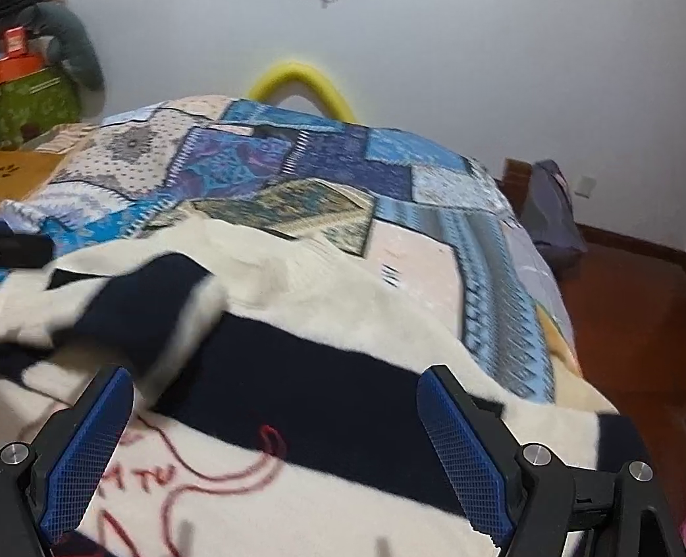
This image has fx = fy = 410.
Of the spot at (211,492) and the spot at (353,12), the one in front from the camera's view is the spot at (211,492).
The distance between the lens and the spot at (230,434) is 9 in.
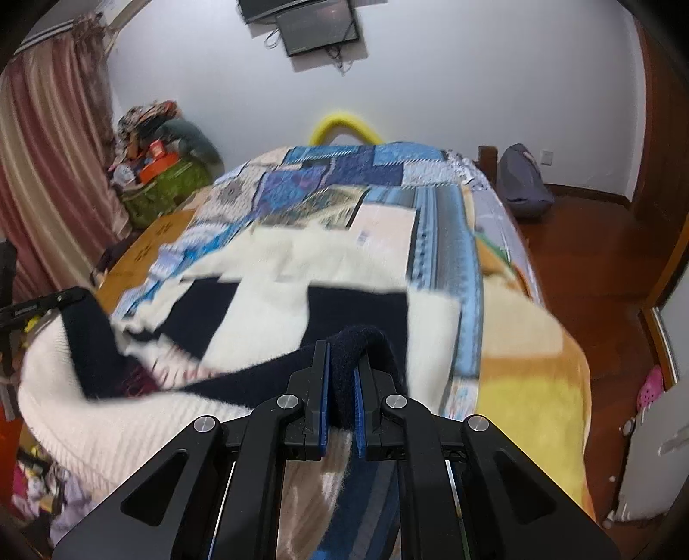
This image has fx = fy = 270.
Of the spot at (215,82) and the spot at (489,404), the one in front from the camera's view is the spot at (489,404).
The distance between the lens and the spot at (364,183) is 23 in.
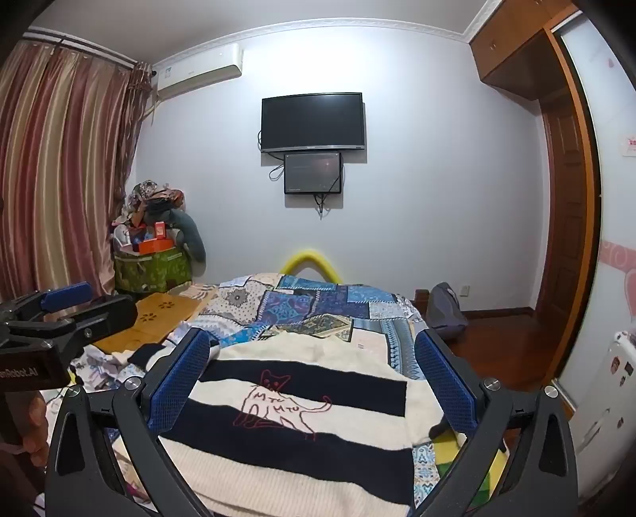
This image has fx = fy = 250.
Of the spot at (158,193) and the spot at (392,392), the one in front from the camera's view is the spot at (392,392).
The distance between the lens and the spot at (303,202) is 67 in.
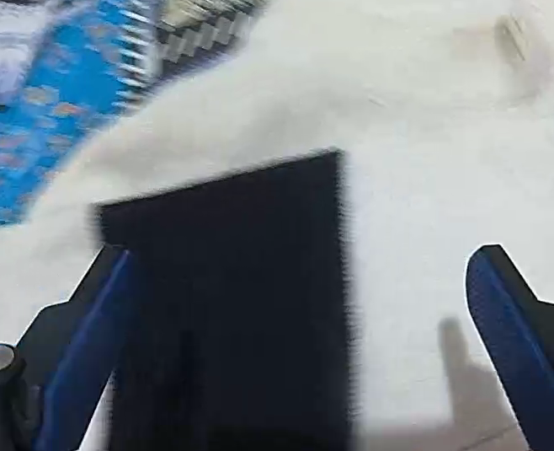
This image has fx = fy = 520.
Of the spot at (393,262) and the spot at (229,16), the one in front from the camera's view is the spot at (393,262).
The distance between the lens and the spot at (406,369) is 6 in.
